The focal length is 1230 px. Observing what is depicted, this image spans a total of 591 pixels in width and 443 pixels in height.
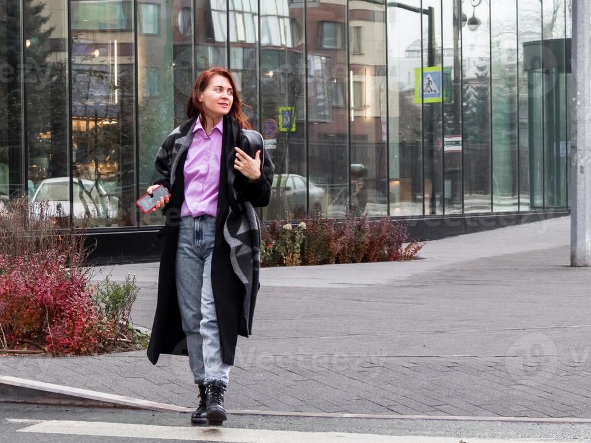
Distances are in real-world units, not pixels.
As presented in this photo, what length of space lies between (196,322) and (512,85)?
24551 mm

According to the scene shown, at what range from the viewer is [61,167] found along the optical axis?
18960 mm

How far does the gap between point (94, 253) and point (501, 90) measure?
14083 mm

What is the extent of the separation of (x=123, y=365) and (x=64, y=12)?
1153cm

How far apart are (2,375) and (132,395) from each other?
1.00 metres

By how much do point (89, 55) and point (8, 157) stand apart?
227 cm

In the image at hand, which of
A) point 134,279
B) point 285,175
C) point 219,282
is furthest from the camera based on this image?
point 285,175

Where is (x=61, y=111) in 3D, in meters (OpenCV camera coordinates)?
(-3.65, -1.73, 19.02)

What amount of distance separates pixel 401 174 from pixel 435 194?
1341 millimetres

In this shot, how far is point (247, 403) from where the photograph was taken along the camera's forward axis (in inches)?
299

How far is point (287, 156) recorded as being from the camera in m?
23.3

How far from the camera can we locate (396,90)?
86.5 feet

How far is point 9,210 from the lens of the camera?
12.8m

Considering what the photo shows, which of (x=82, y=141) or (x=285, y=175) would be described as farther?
(x=285, y=175)

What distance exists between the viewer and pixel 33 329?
959 centimetres

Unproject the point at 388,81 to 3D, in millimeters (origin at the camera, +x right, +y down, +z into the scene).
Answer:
(1959, -2970, 26165)

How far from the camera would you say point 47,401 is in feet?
25.3

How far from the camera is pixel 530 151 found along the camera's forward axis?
3172cm

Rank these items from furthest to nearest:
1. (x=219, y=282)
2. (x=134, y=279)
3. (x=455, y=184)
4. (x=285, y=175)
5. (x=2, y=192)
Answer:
(x=455, y=184) > (x=285, y=175) > (x=2, y=192) > (x=134, y=279) > (x=219, y=282)

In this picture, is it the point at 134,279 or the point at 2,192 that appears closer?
the point at 134,279

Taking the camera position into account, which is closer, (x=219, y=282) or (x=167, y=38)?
(x=219, y=282)

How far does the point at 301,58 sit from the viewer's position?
23707 millimetres

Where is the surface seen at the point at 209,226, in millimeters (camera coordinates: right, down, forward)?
(-490, 27, 6950)
